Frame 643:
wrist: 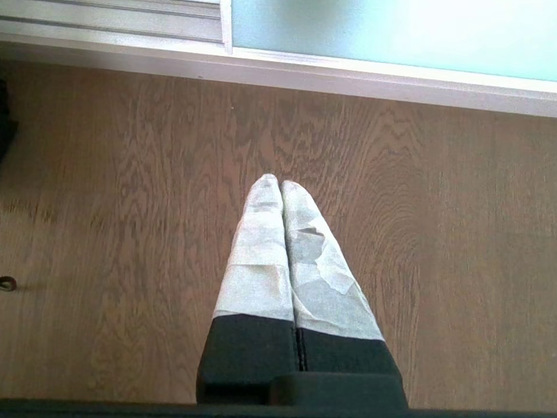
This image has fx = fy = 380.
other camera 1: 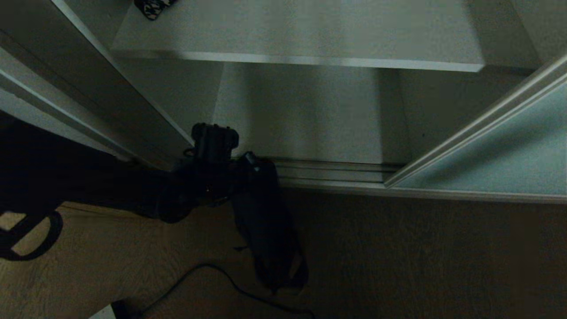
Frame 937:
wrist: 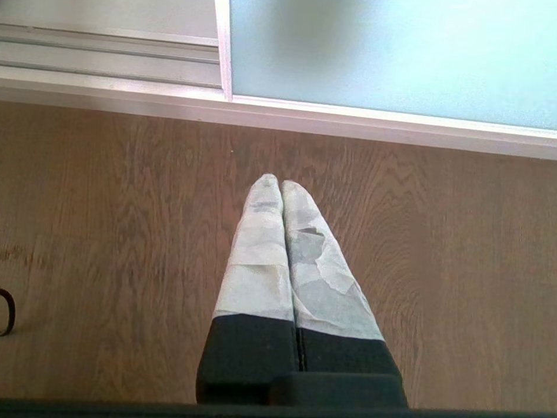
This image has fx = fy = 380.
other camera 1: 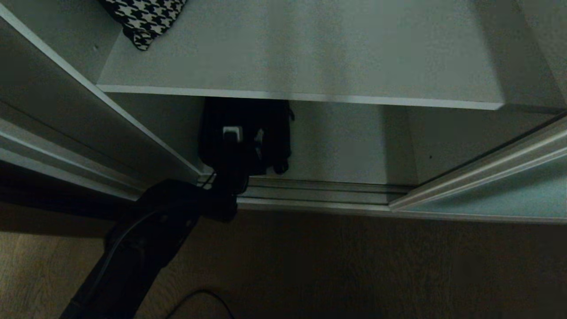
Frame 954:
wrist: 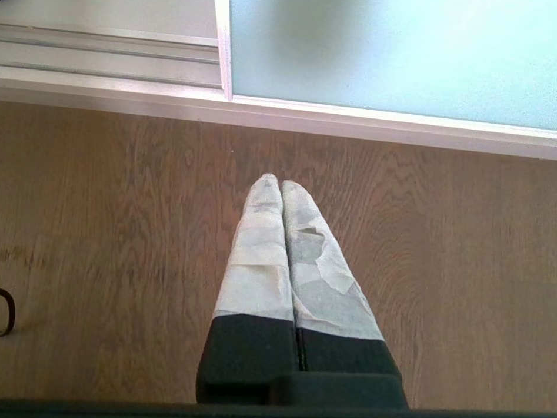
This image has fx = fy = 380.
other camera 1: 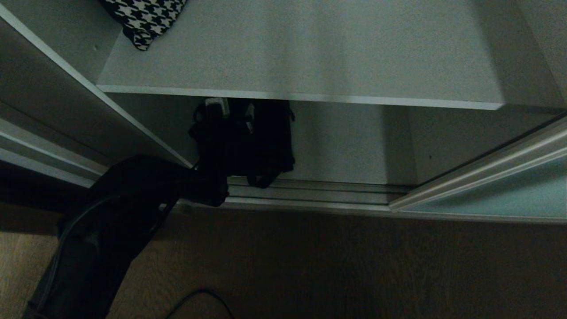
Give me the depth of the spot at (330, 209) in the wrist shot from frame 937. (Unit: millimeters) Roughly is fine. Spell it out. Six hundred eighty-one millimetres.
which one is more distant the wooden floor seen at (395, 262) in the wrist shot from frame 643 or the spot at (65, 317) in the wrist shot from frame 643 The wooden floor seen at (395, 262) in the wrist shot from frame 643.
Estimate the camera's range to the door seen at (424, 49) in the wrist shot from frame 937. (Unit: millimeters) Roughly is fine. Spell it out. Four hundred forty-six millimetres.
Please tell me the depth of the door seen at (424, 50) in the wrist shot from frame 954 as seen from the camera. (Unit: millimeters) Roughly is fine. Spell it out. Four hundred forty-six millimetres.
